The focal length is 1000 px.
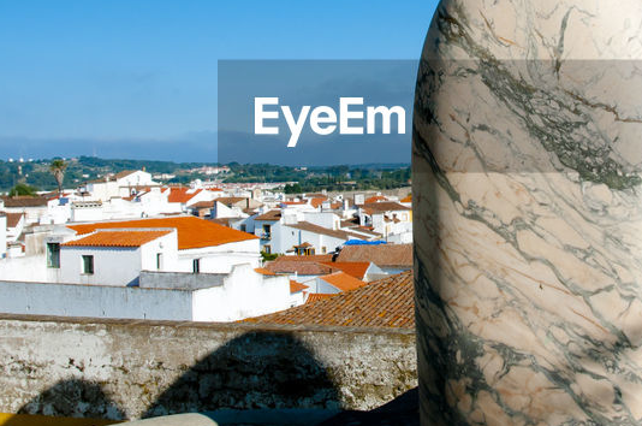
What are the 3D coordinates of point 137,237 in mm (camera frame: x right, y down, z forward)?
(-4678, 587, 26952)

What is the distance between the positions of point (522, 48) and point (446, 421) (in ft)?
5.87

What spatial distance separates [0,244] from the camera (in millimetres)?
42233

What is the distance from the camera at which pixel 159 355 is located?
368 inches

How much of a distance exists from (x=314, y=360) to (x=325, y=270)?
94.6 feet

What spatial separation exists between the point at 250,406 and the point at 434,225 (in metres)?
4.47

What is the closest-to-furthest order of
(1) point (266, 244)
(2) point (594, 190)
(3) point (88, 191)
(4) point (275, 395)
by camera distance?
(2) point (594, 190) → (4) point (275, 395) → (1) point (266, 244) → (3) point (88, 191)

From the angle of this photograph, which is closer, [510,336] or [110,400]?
[510,336]

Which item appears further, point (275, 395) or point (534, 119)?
point (275, 395)

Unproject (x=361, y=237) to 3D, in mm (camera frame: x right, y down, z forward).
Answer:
(2468, 1426, 59971)

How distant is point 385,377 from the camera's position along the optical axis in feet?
27.0

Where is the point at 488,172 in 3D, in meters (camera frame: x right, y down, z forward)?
(0.77, -0.18, 4.54)

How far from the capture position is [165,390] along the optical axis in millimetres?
9350

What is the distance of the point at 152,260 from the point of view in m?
26.6

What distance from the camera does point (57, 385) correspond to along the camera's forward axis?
10091mm

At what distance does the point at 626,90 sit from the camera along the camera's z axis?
169 inches

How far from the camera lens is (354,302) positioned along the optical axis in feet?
57.4

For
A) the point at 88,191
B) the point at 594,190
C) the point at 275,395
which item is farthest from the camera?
the point at 88,191

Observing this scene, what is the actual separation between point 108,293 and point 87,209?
117 feet

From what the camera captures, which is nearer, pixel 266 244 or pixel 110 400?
pixel 110 400

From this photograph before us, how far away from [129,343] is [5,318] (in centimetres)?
152

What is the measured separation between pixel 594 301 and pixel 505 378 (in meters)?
0.54

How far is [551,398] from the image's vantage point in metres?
4.51
